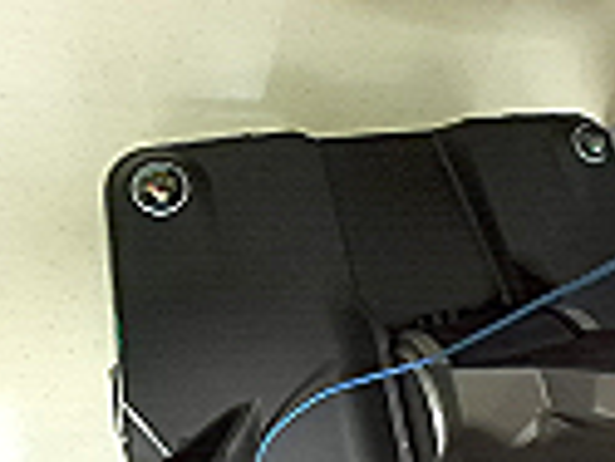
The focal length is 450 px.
Input: Is the point at (115, 199) at a shallower depth than the point at (56, 385)? Yes or no?
Output: Yes
Input: From this vantage point, how far off is the point at (317, 415), in metres?
Output: 0.393
Input: Which is closer to where the photo was taken from, the point at (120, 140) or the point at (450, 36)?
Output: point at (120, 140)
Input: Which is more close to camera, the point at (455, 46) or the point at (179, 415)?
Output: point at (179, 415)
Input: How far is the point at (450, 36) located from the point at (56, 385), in metres?
Output: 0.965
